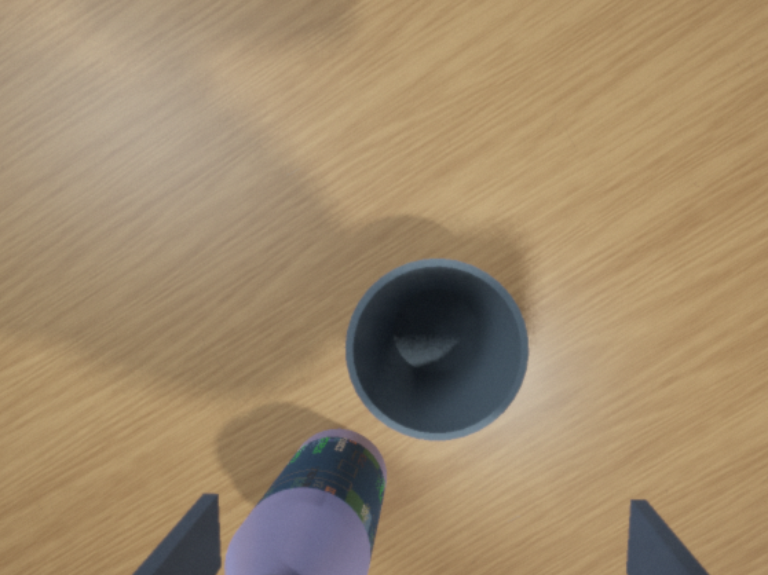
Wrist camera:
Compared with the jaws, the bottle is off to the left.
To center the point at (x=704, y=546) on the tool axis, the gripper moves 6 inches to the right and 3 inches down.
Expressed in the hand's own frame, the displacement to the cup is 0 inches to the right, 1 inch up and 6 inches forward.
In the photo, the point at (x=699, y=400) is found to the right of the gripper.
